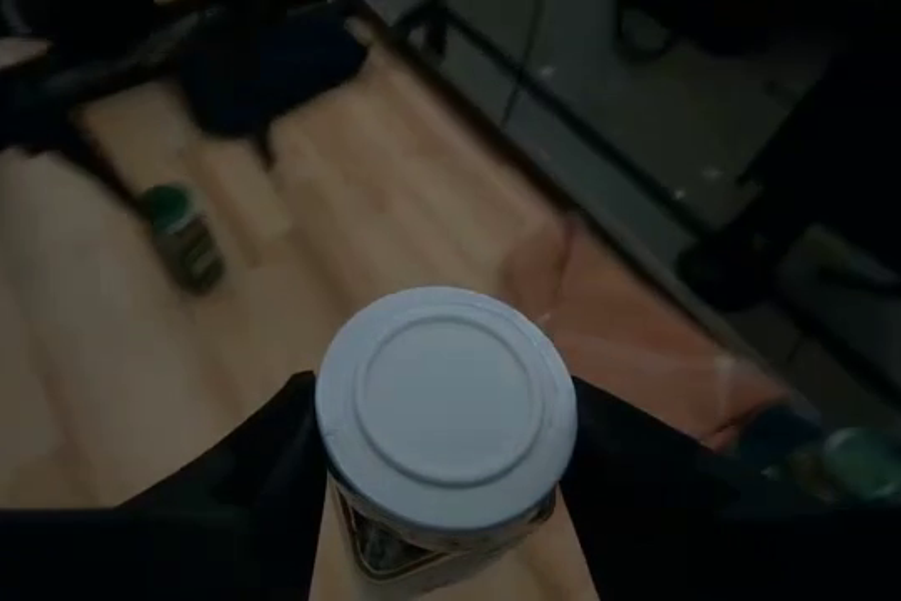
- Estimate how far from the lens the white-lidded jar is. Round it.
- Roughly 0.09 m
- From this photo, how wide is the white-lidded jar? Round it.
- Roughly 0.05 m
